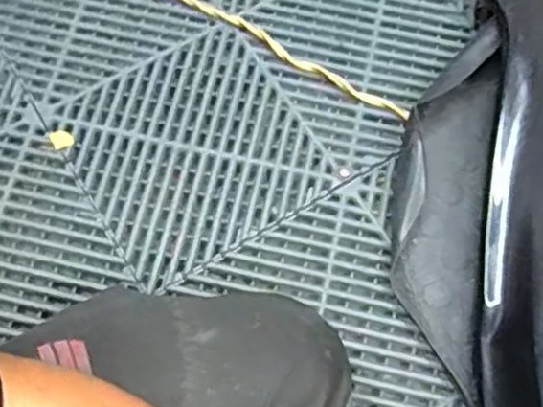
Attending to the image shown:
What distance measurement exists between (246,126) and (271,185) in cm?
6.3

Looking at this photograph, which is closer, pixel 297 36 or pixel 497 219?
pixel 497 219

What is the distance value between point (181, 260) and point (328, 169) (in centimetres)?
15.3

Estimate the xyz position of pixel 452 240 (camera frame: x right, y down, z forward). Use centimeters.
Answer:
(15.4, 3.2, 60.2)

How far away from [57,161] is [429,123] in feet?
1.095

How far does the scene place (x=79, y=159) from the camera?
0.626 m

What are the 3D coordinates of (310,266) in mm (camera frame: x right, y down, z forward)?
(33, 54, 603)

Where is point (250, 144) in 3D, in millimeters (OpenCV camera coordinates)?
(-19, -53, 642)

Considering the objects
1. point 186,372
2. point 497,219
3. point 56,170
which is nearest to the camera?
point 186,372

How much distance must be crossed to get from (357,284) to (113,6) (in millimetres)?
361

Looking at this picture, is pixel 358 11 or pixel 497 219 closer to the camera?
pixel 497 219

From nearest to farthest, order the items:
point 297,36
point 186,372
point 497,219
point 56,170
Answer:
point 186,372 < point 497,219 < point 56,170 < point 297,36

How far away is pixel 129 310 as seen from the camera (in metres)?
0.449

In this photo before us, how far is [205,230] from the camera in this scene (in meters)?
0.607

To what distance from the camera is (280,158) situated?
63.9 centimetres

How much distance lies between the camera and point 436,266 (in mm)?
594

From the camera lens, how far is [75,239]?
0.598 metres

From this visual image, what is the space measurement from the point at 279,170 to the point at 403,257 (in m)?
0.135

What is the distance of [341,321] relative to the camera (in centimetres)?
58.7

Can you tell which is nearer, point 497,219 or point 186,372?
point 186,372

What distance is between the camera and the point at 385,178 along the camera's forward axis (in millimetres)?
633

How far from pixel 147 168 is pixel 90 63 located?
124 mm

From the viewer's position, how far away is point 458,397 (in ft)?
1.841
